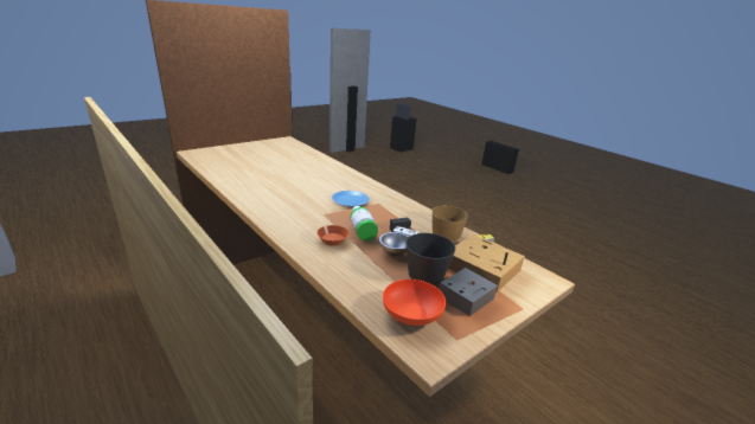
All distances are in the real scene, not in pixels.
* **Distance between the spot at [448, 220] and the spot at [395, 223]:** 18.6cm
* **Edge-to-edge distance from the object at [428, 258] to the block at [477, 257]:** 1.4cm
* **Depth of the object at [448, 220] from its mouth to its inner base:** 6.8cm
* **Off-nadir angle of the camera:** 64°
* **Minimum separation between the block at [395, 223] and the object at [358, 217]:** 5.5cm
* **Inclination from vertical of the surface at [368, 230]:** 1°
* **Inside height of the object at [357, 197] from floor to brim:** 0.8cm
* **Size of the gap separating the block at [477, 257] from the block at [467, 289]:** 1.9cm
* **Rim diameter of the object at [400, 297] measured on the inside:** 13.8cm
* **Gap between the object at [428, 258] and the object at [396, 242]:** 2.7cm
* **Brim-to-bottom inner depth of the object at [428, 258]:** 8.6cm
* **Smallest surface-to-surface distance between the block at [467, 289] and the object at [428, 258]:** 2.3cm
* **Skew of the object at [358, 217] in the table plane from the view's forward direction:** 18°
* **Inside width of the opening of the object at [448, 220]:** 10.6cm
